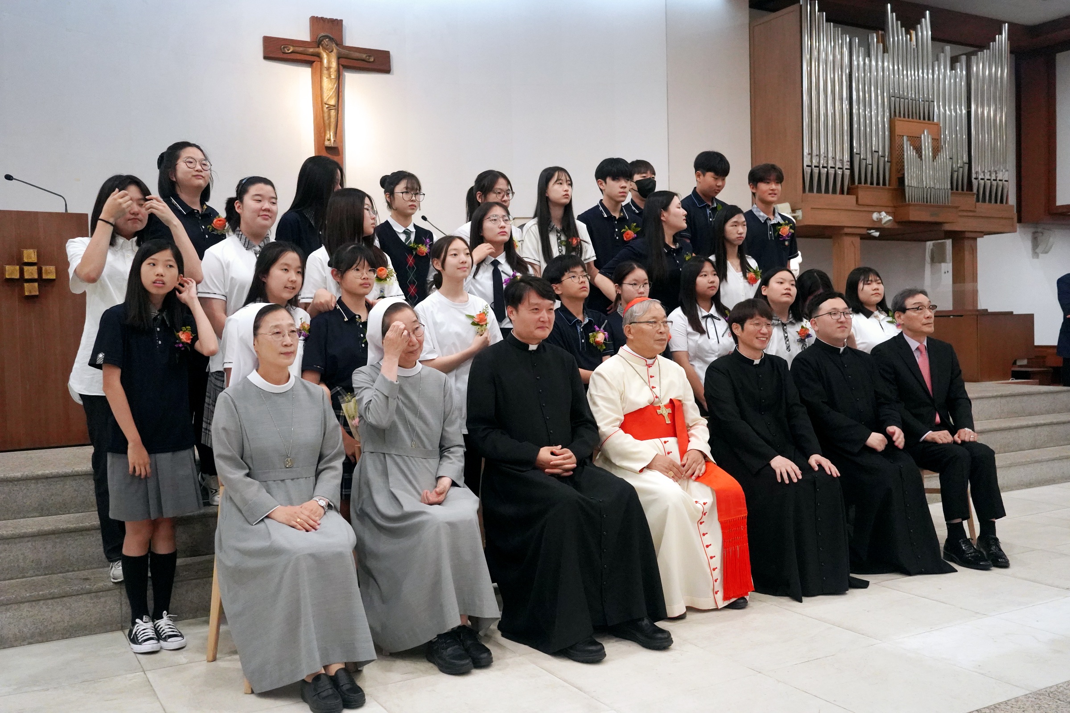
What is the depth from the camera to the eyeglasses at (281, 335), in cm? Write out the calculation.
Edges: (265, 335), (298, 330)
True span across the view ≈ 11.6 cm
Span in pixels = sqrt((298 - 265)^2 + (335 - 330)^2) = 33 px
Focal length ≈ 1010 px
Depth = focal length * true span / span in pixels = 1010 * 11.6 / 33 = 355.0 cm
